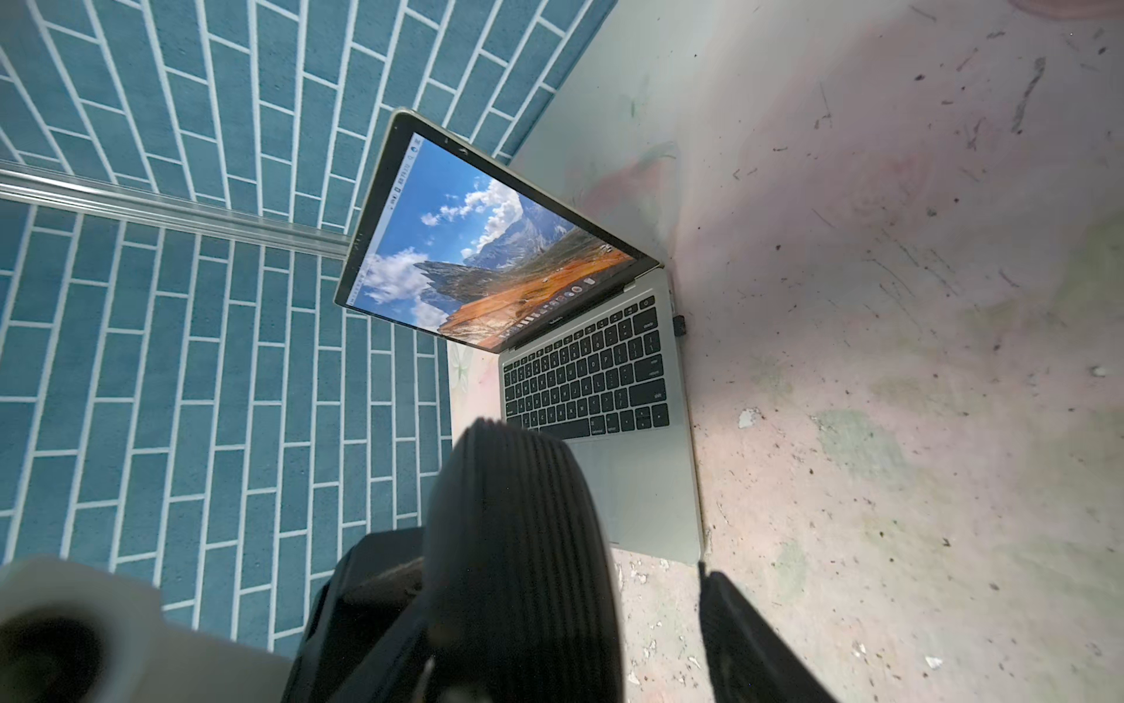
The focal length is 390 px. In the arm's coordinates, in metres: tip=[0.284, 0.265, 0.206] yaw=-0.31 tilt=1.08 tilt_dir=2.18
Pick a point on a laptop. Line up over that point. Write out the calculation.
Laptop: at (477, 262)
Going straight down, the gripper lands at: (884, 495)
Gap right in the picture ≈ -0.230 m
Gap up in the picture ≈ 0.154 m
Picture right, in the arm's axes = (cos(yaw), sin(yaw)) = (cos(-0.31), sin(-0.31)) = (0.952, -0.305)
Picture up, in the arm's axes = (-sin(yaw), cos(yaw)) = (0.305, 0.952)
Move = gap right × picture right + gap up × picture up = -0.230 × (0.952, -0.305) + 0.154 × (0.305, 0.952) = (-0.172, 0.217) m
Goal = tip + move = (0.284, 0.265) + (-0.172, 0.217) = (0.112, 0.482) m
Distance to move = √((-0.172)² + 0.217²) = 0.277 m
Lined up before moving (within 0.02 m)? 0.277 ≥ 0.02, so no
